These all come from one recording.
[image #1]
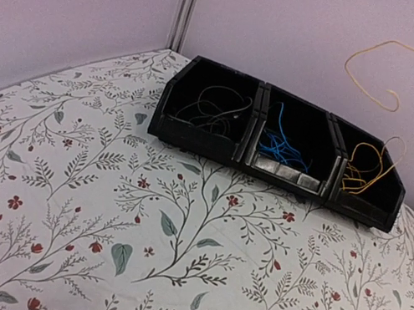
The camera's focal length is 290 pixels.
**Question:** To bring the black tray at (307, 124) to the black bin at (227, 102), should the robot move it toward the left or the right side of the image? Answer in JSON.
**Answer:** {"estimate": "left"}

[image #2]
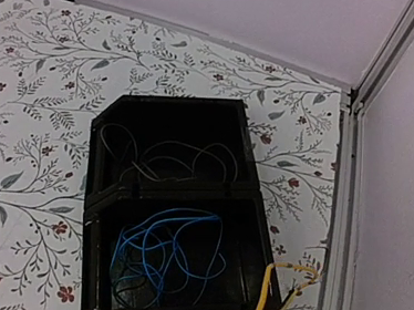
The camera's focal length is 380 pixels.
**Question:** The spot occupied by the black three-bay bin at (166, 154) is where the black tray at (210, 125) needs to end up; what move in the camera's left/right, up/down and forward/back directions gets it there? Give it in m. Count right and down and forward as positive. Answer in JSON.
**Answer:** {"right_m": -0.056, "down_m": 0.035, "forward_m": 0.013}

